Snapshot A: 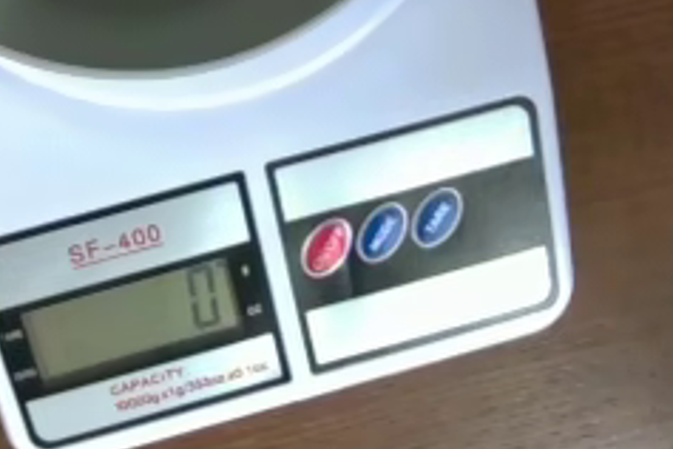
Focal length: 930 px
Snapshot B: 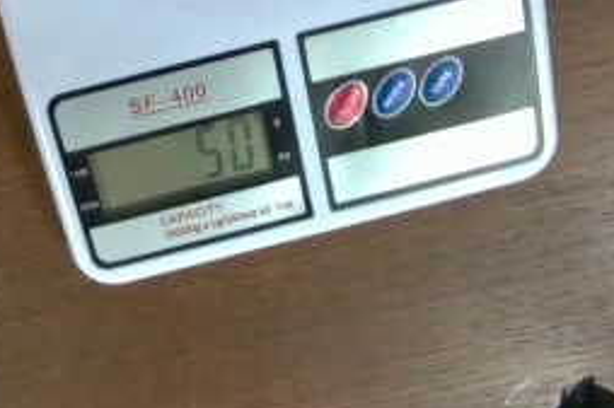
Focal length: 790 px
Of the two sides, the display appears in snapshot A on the left.
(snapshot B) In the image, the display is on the left.
